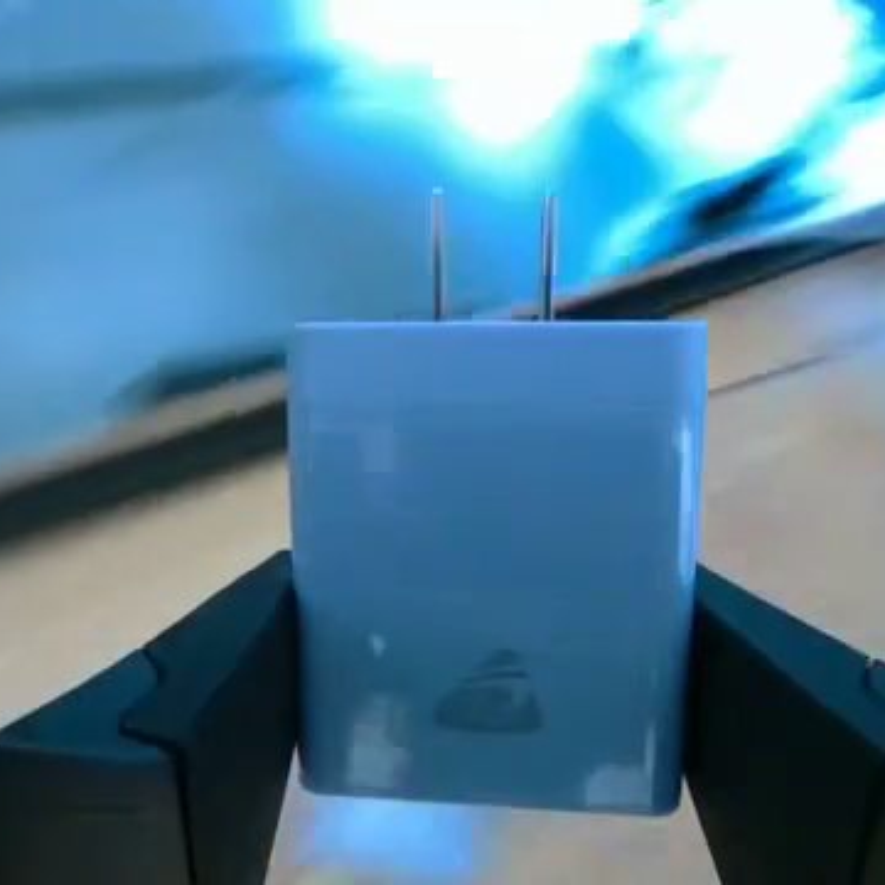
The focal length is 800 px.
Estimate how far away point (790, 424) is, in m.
0.478
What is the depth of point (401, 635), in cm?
9.2
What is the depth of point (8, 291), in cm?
135.2
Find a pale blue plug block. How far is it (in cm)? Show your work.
Location: (495, 492)
Opposite edges: (497, 323), (497, 805)
Span in pixels = 805 - 323 = 482 px
True span ≈ 5.6 cm
Distance from the camera = focal length · true span / span in pixels = 800 · 5.6 / 482 = 9.3 cm
